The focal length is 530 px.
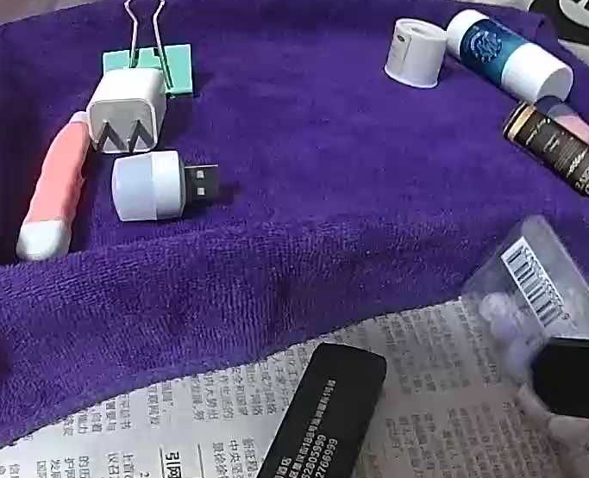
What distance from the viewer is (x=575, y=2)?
1.031 feet

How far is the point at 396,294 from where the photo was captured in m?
0.15

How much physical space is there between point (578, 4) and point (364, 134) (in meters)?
0.23

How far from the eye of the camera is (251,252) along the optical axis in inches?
5.14

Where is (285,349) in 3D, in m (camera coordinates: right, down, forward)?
(-0.003, 0.032, 0.150)

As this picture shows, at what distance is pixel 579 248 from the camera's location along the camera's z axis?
0.17 metres

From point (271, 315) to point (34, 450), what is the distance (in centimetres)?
7.4

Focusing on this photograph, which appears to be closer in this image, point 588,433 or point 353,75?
point 588,433

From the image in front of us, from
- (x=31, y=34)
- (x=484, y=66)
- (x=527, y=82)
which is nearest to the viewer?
(x=31, y=34)

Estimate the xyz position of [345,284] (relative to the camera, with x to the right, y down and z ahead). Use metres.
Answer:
(0.014, 0.012, 0.144)

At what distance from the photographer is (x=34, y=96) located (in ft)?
0.76

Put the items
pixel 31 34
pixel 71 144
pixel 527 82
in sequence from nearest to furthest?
1. pixel 71 144
2. pixel 31 34
3. pixel 527 82

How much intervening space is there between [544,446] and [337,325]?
0.07 meters

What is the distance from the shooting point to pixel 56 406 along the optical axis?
12.8cm

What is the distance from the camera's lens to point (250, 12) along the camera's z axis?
0.941ft

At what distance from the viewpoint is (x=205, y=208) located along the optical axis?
186 millimetres

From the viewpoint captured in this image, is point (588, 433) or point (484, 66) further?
point (484, 66)

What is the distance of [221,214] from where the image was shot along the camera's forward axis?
18.5 cm

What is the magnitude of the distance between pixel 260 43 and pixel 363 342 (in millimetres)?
203

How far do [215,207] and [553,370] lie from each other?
0.12m

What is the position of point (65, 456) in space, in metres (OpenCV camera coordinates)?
(-0.060, 0.054, 0.121)

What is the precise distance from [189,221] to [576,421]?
0.14 metres
